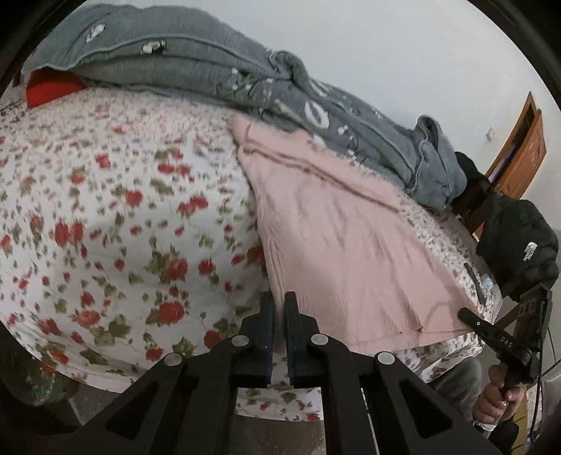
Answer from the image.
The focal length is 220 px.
how much deeper in the frame is point (426, 245) than the floral bedsheet at (116, 228)
(in inches) Answer in a sentence. -> Relative to the floral bedsheet at (116, 228), point (426, 245) is further back by 9.0 in.
Relative to point (134, 152), how far back does the grey quilt at (245, 84) sit, in inches? Answer in a sentence. -> The depth gap between point (134, 152) and the farther grey quilt at (245, 84) is 9.7 in.
Distance of the pink ribbed knit garment at (337, 245) from the lens, in inches? Answer in a sentence. -> The camera is separated from the pink ribbed knit garment at (337, 245) by 9.2 in.
